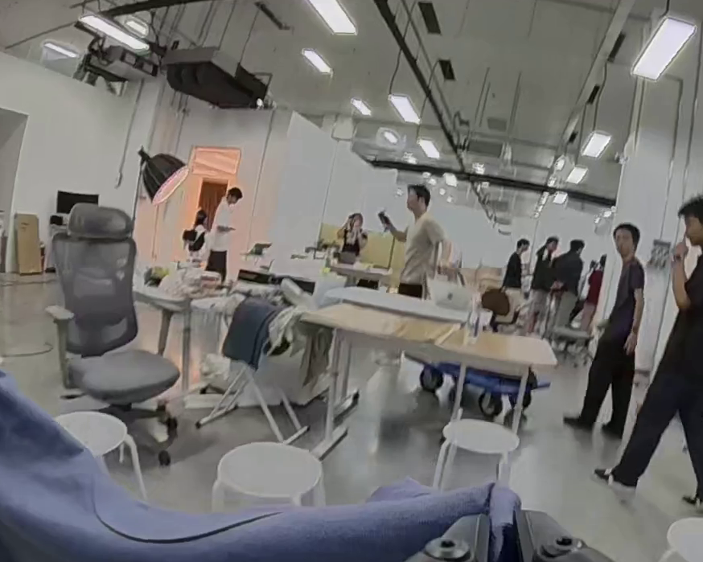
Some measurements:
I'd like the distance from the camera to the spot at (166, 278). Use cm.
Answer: Estimated at 266.7 cm.
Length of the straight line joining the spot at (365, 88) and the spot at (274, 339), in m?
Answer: They're about 6.592 m apart.
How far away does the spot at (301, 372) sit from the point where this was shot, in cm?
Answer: Somewhere near 258.7 cm.
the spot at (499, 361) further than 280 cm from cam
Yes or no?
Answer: no
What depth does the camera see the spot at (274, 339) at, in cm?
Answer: Looks like 220.0 cm.
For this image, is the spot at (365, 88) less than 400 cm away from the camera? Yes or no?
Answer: no
